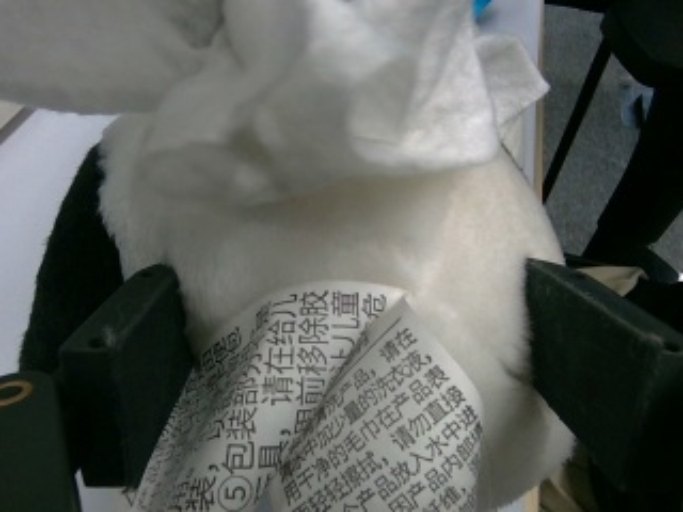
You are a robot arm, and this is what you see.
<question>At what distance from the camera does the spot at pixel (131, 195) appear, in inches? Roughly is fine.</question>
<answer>4</answer>
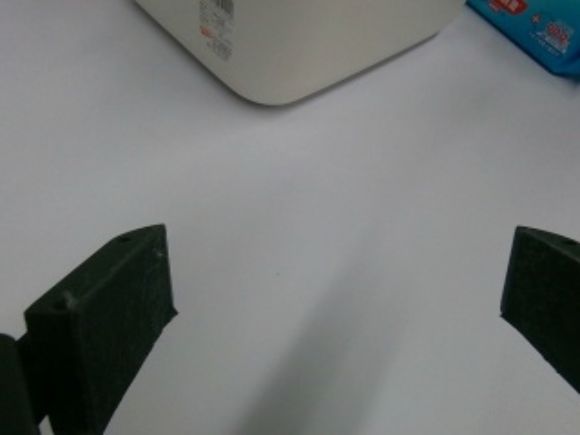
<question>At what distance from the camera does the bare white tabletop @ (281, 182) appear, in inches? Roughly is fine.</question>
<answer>9</answer>
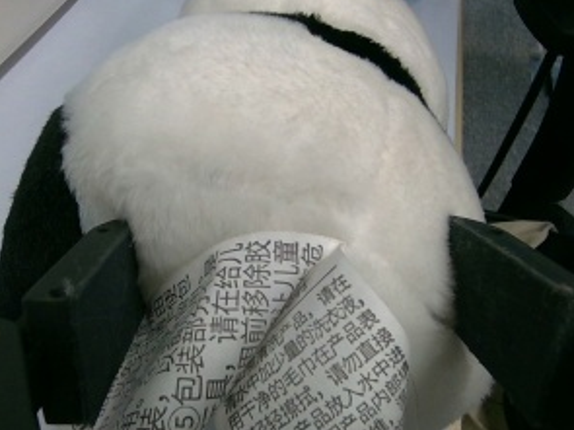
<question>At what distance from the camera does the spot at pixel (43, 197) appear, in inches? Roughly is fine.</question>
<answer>4</answer>
